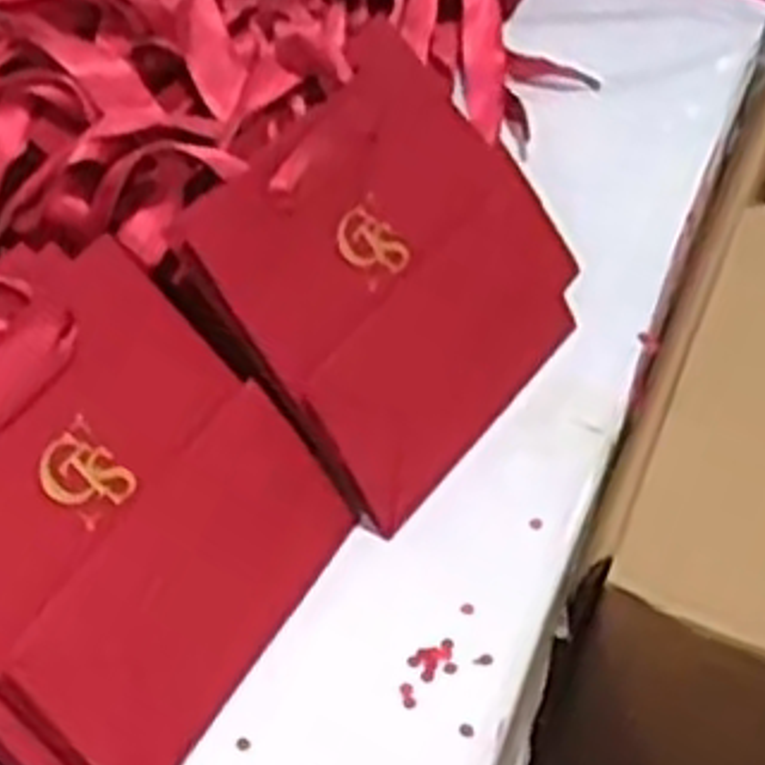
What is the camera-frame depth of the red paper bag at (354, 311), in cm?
55.6
